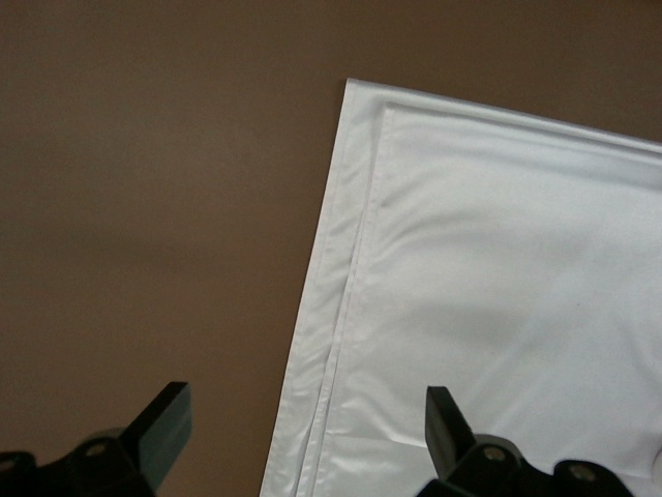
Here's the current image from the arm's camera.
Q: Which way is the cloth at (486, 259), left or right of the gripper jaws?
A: Confirmed: right.
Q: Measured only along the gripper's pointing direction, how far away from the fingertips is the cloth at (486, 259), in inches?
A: Approximately 10.0 inches.
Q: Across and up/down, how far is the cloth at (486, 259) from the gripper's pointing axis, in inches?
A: It's 6.6 inches to the right and 1.3 inches up.
